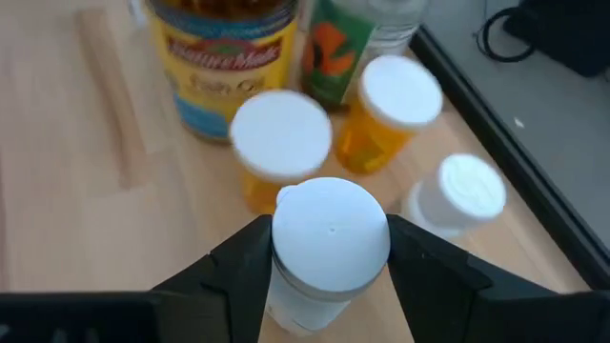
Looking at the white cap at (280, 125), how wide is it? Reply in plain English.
Around 44 millimetres across.
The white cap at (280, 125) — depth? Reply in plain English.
137 millimetres from the camera.
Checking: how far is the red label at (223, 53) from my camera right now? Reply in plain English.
134 millimetres from the camera.
